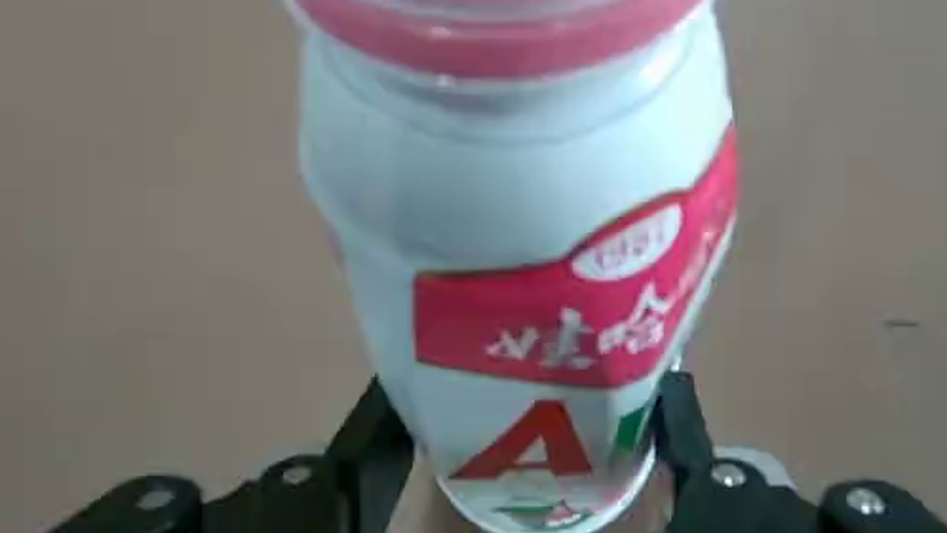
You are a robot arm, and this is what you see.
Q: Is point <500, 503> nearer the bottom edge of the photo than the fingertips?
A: Yes.
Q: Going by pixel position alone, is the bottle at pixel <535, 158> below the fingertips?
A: No.
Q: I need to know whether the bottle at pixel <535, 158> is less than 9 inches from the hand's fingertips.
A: Yes.
